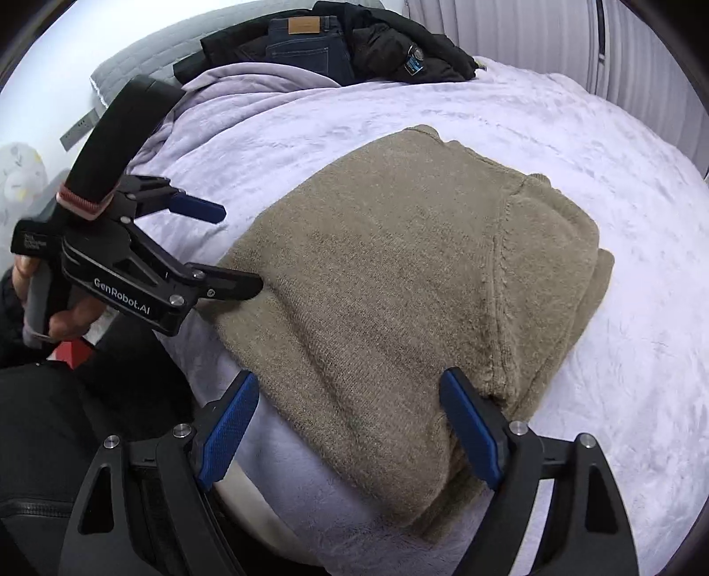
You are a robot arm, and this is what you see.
What margin of depth does the spot at pixel 207,267 have over the spot at pixel 385,379? -> 2 cm
What's the distance from my viewpoint to the spot at pixel 287,214? -> 18 cm
How far away from the viewer does the spot at pixel 195,366 sit? -> 19 cm
